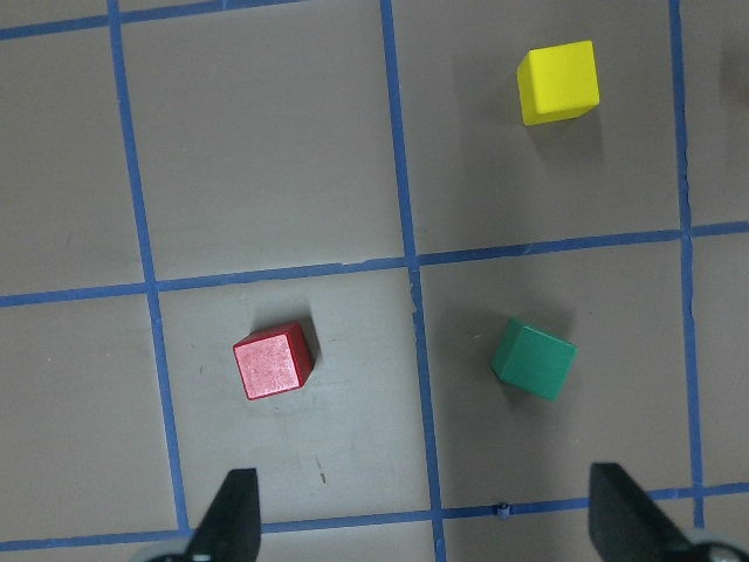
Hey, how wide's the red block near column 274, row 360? 2.5 inches
